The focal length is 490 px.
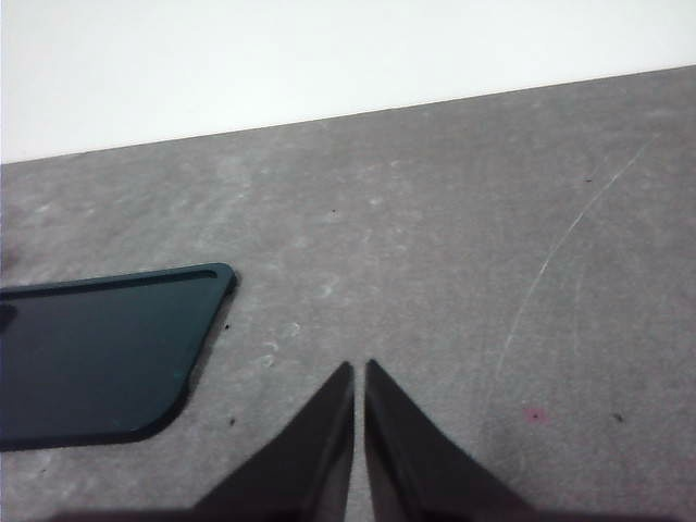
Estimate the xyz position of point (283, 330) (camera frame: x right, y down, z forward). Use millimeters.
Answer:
(-49, 47, 326)

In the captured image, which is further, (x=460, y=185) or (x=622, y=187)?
(x=460, y=185)

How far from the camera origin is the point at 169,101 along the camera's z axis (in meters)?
0.703

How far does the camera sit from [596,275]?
1.042ft

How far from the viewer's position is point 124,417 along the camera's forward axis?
0.916 feet

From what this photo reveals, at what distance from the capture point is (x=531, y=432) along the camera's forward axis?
23.2cm

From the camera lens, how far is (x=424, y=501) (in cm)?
6.7

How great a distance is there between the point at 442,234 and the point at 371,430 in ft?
0.988

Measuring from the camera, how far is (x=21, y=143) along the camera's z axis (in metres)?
0.758

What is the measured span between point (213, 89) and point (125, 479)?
56.6 centimetres

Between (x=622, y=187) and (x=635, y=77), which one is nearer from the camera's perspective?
(x=622, y=187)

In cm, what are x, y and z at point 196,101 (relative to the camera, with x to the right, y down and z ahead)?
(-22.7, -22.4, 69.8)

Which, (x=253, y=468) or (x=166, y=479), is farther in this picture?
(x=166, y=479)

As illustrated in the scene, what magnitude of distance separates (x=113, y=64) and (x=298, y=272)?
50.2cm

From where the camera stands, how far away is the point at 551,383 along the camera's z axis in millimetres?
253

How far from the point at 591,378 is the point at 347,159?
1.236 ft

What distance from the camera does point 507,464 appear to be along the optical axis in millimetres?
221

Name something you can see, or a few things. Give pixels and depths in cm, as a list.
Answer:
- dark tray [99, 352]: 33.4 cm
